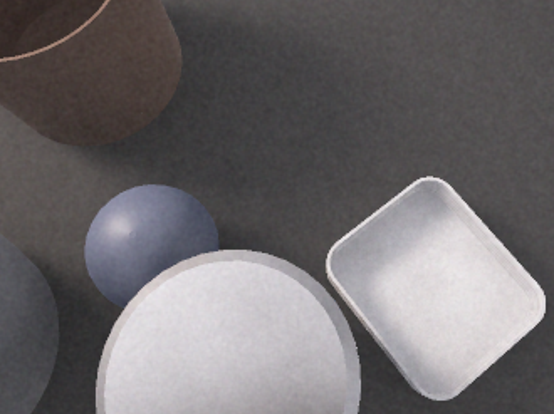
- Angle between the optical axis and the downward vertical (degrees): 16
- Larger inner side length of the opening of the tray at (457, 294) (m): 0.08
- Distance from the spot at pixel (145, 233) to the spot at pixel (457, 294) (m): 0.15
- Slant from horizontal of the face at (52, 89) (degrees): 90
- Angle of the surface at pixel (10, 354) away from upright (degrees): 8
